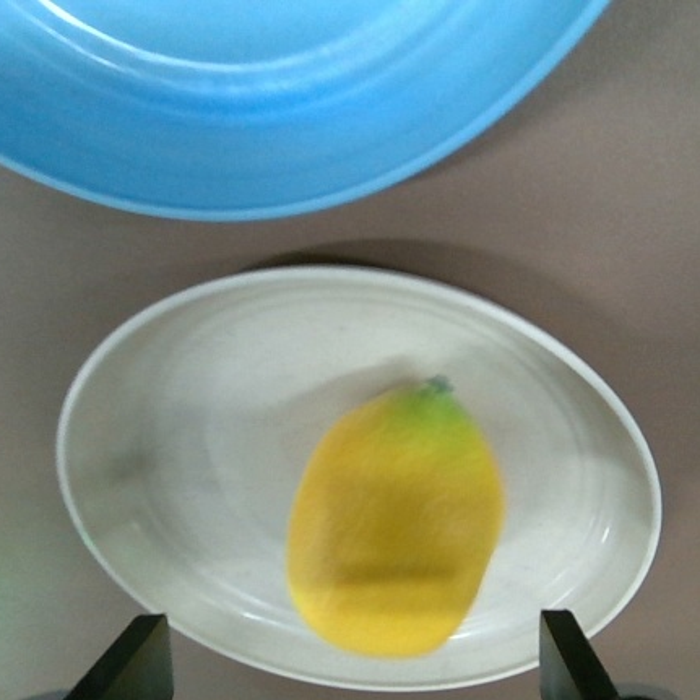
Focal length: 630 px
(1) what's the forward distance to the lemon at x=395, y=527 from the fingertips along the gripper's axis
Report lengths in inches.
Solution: 0.4
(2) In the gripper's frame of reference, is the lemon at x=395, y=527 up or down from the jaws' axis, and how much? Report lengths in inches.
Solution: up: 0.9
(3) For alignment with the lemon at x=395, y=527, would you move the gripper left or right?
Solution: right
